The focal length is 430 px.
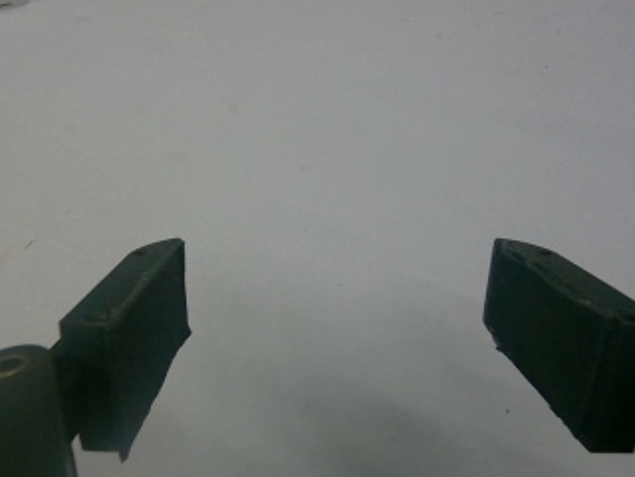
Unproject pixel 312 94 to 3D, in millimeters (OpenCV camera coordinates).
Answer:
(-3, -77, 232)

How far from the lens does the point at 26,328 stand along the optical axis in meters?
0.14

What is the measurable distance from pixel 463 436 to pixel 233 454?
0.06 m

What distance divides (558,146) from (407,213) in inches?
3.38

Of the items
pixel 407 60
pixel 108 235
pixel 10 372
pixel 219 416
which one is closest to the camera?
pixel 10 372

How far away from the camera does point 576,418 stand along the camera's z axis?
7.5 centimetres

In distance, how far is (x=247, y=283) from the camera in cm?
15.4

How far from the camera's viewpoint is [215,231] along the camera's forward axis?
0.558 feet

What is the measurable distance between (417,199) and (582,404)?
116 millimetres

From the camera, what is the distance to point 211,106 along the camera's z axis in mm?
227

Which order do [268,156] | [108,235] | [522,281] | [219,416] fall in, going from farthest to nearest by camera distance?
[268,156] > [108,235] > [219,416] > [522,281]

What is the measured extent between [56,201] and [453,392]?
0.17 metres

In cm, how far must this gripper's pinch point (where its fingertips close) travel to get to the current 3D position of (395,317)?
4.4

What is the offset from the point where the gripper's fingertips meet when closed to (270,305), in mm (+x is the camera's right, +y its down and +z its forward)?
(-20, 14, 36)

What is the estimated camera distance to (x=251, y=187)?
0.611 ft

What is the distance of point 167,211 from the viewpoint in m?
0.18

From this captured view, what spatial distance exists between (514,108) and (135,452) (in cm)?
22.3

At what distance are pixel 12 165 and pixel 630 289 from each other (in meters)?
0.26

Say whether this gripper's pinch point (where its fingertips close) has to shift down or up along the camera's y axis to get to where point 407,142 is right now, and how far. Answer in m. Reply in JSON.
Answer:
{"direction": "up", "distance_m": 0.054}

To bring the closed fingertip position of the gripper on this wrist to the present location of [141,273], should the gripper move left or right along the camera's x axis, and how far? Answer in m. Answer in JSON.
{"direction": "left", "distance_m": 0.036}

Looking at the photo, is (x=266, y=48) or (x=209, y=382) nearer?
(x=209, y=382)

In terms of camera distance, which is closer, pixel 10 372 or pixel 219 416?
pixel 10 372

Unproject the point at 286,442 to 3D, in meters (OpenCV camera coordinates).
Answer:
(-0.009, 0.057, 0.120)

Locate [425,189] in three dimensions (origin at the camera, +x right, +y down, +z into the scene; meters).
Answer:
(0.045, -0.021, 0.185)

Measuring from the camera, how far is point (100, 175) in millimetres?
192

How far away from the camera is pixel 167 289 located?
0.08 metres

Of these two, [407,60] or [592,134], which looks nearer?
[592,134]
